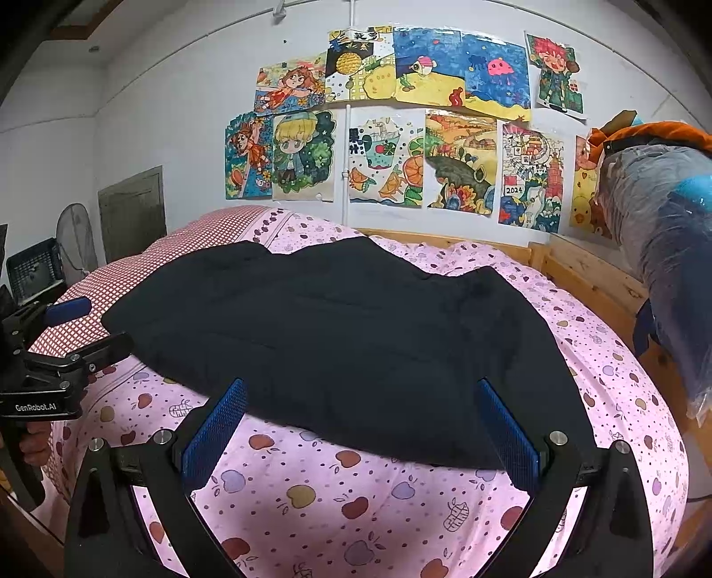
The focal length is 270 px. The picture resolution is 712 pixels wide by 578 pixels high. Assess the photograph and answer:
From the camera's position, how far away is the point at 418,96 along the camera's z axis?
0.748 m

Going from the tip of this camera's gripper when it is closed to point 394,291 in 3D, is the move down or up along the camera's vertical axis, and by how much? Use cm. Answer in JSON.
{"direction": "up", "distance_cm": 4.8}

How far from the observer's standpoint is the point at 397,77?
0.731 m

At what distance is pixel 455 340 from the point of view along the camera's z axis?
230 millimetres

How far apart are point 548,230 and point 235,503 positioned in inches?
44.34

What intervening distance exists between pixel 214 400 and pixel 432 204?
0.949m

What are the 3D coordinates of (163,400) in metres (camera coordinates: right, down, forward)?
(-0.178, 0.090, 0.195)

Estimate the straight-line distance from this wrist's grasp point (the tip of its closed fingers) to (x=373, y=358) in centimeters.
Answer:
6.4

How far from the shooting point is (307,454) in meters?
0.179

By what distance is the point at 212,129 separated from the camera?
97.8cm

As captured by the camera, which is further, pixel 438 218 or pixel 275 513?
pixel 438 218

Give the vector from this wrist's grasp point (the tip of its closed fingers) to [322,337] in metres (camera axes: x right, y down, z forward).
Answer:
(-0.028, -0.010, 0.075)

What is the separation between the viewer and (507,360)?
213 millimetres

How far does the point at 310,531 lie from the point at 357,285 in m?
0.213

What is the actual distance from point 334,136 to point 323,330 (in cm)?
92.2

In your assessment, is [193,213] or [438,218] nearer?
[438,218]

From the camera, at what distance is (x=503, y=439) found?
0.253ft

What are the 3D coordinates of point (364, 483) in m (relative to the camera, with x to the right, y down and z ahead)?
(0.004, 0.123, 0.160)

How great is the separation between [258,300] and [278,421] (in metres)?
0.106

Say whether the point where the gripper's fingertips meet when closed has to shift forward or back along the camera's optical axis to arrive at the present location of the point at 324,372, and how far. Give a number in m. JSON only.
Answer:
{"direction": "forward", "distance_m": 0.061}

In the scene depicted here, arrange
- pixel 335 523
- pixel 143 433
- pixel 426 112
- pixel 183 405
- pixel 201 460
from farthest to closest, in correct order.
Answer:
1. pixel 426 112
2. pixel 183 405
3. pixel 143 433
4. pixel 335 523
5. pixel 201 460

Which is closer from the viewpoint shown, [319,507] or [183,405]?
[319,507]

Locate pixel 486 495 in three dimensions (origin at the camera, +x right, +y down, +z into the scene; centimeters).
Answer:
(8.9, 13.5, 14.3)

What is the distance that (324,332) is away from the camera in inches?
8.17

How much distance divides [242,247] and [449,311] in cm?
34.2

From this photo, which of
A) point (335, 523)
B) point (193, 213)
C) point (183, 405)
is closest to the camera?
point (335, 523)

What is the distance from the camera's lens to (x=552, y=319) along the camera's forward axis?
1.194 ft
